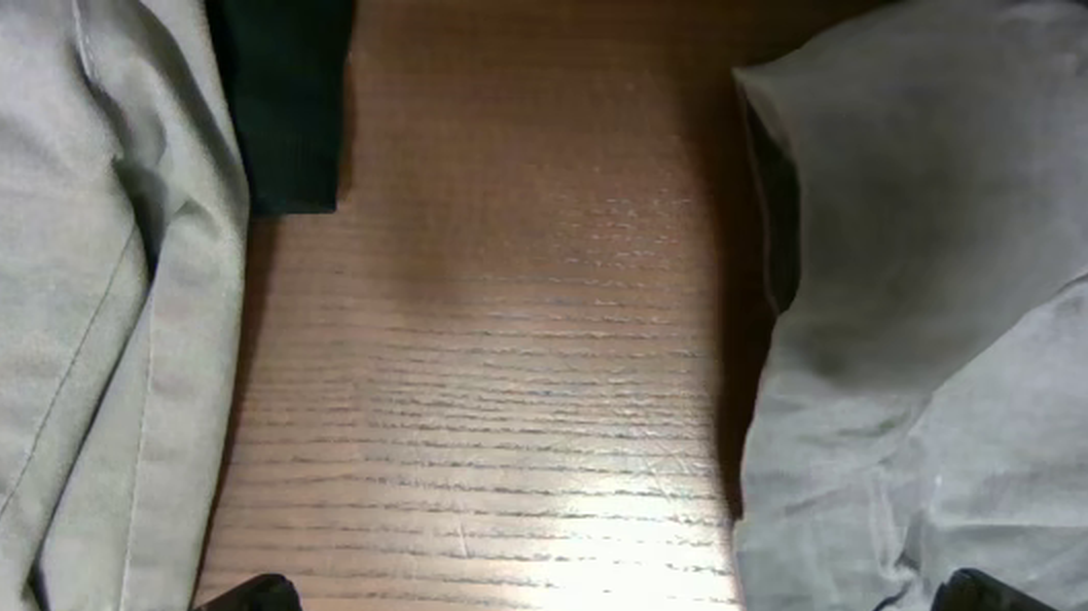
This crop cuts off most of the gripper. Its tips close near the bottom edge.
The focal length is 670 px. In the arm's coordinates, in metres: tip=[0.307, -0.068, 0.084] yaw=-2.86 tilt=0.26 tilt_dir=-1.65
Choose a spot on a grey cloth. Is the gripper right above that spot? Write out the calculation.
Grey cloth: at (1014, 424)
Spot straight below the gripper: (586, 418)
Error right in the picture ≈ 0.126 m
Error up in the picture ≈ -0.003 m
Picture right, in the arm's axes = (cos(yaw), sin(yaw)) = (cos(-2.86), sin(-2.86)) = (-0.961, -0.278)
Picture up, in the arm's axes = (-sin(yaw), cos(yaw)) = (0.278, -0.961)
Move = error right × picture right + error up × picture up = 0.126 × (-0.961, -0.278) + (-0.003) × (0.278, -0.961) = (-0.122, -0.032) m
Goal = tip + move = (0.307, -0.068) + (-0.122, -0.032) = (0.185, -0.100) m
Distance to move = √((-0.122)² + (-0.032)²) = 0.126 m
Lined up (within 0.02 m)? 0.126 ≥ 0.02, so no
